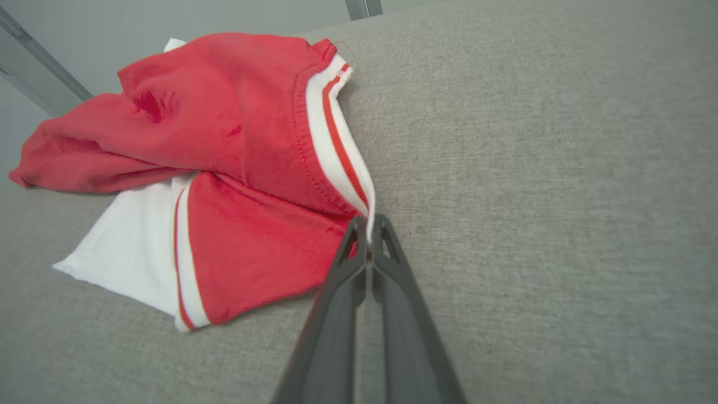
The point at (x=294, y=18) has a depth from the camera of 62.0 cm.
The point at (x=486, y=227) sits 11.0 cm from the camera.
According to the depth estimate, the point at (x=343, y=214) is 12.1 cm from the camera.
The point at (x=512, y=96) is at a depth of 14.8 cm.
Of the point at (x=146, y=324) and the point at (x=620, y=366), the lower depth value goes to the point at (x=620, y=366).
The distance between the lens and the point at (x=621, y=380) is 7.5 cm.
